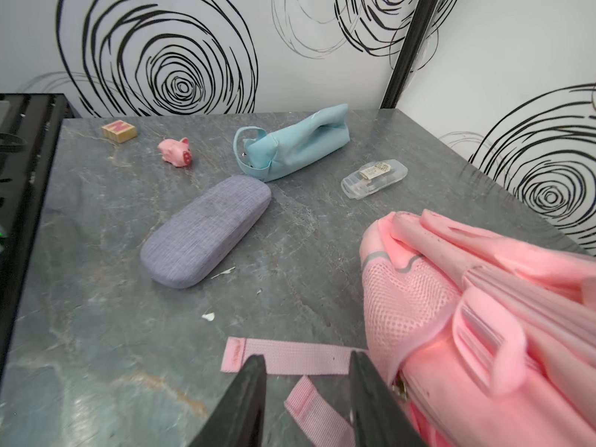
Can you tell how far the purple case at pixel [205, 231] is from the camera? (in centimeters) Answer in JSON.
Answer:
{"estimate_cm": 24.6}
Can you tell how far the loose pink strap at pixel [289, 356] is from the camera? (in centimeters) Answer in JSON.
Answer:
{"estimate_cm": 21.8}
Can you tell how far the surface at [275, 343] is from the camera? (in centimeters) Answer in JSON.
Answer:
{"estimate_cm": 22.3}
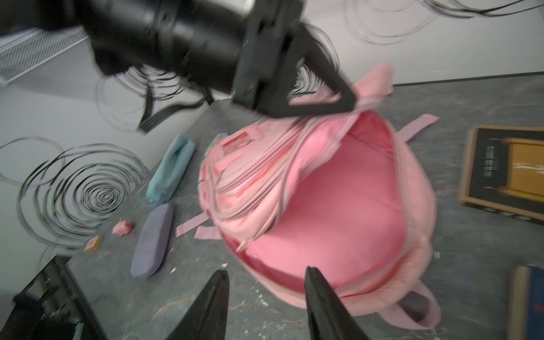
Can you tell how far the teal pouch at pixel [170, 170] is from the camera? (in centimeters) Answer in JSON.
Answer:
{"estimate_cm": 52.7}
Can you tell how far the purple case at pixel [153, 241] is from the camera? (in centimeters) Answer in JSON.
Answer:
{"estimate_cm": 39.9}
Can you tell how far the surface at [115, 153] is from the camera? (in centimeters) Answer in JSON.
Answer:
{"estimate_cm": 63.7}
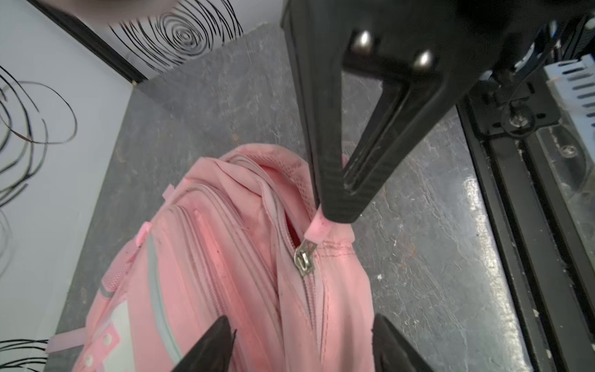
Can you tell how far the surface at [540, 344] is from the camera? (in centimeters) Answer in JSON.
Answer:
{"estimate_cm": 18.3}
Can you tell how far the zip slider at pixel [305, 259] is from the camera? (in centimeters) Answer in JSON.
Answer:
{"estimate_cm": 12.1}
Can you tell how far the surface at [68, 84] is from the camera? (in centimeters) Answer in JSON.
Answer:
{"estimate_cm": 54.8}
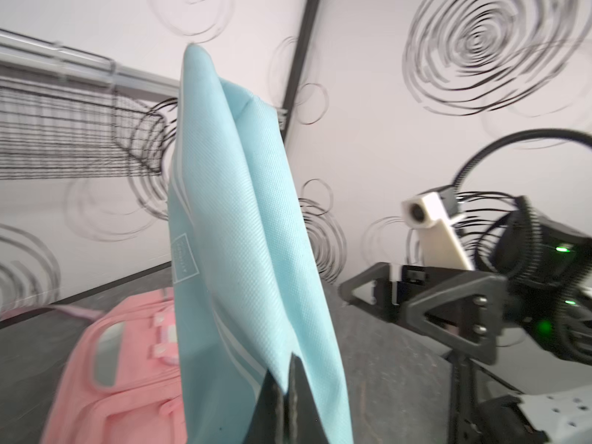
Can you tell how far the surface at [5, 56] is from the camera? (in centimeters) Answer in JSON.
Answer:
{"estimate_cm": 30.3}
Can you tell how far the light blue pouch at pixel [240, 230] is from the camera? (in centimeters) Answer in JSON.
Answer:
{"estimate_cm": 8.9}
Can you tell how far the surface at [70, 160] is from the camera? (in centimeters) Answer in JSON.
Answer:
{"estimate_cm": 43.7}
